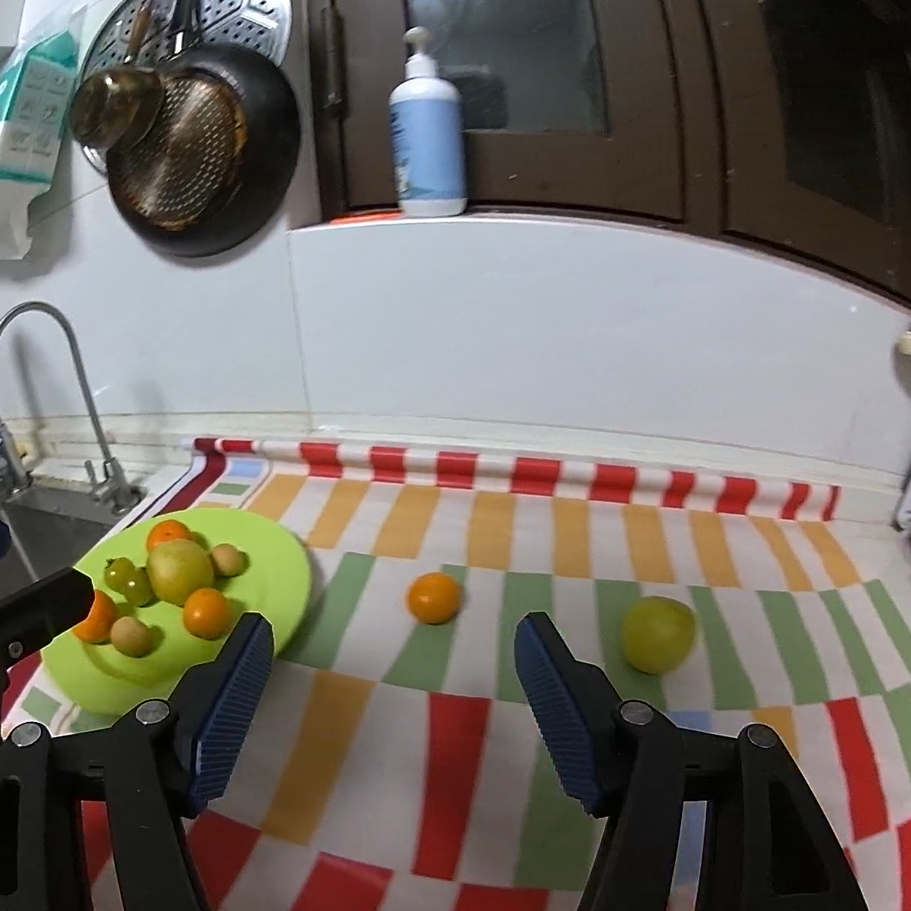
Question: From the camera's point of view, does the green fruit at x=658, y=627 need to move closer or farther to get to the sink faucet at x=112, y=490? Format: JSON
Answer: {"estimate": "farther"}

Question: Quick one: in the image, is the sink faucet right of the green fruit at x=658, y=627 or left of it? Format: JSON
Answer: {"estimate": "left"}

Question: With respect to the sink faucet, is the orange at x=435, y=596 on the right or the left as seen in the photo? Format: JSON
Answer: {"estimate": "right"}

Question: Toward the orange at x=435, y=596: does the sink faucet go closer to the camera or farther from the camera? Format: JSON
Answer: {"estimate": "closer"}

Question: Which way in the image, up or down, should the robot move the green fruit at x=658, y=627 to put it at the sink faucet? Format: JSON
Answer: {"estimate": "up"}

